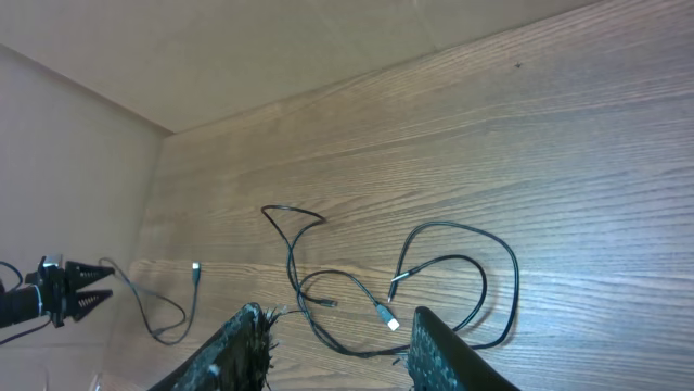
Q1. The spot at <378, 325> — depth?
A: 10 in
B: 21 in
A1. B: 21 in

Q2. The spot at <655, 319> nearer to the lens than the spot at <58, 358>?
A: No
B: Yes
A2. B: Yes

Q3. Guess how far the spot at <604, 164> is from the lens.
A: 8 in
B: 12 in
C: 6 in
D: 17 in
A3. D: 17 in

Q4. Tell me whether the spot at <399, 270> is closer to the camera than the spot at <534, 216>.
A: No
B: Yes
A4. A: No

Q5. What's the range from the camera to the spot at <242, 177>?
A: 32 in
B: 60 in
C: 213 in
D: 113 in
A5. A: 32 in

